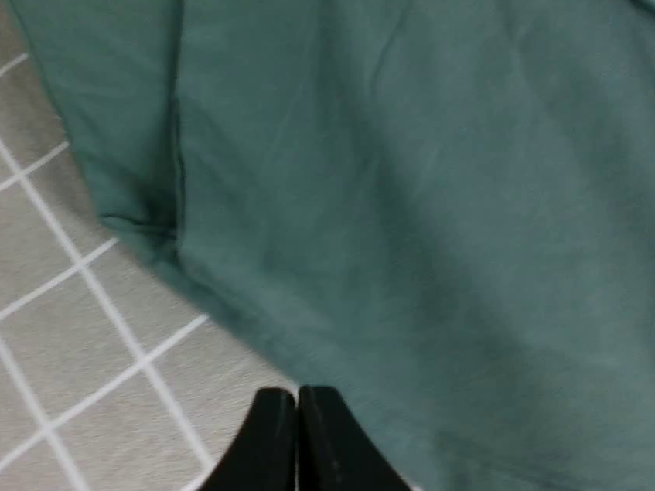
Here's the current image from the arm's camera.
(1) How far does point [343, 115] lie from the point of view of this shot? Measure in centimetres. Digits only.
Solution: 28.9
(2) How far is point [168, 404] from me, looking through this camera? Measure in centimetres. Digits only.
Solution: 25.6
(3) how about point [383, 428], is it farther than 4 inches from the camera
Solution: Yes.
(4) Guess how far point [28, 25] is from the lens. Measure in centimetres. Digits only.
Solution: 31.2
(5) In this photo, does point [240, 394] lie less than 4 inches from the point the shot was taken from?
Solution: No.
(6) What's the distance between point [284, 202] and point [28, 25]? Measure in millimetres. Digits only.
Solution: 149
